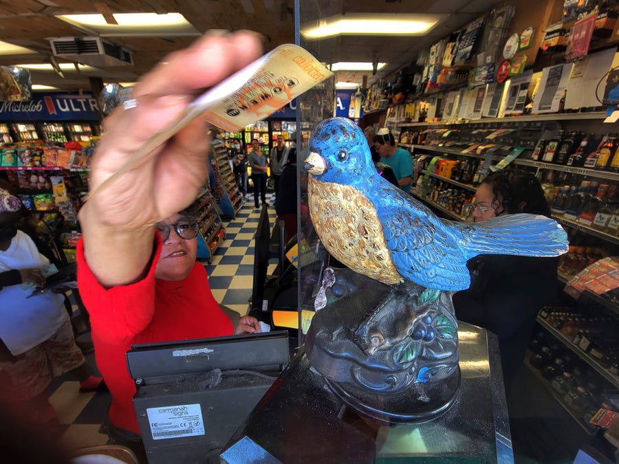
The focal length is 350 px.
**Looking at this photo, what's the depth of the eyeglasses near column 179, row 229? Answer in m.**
1.088 m

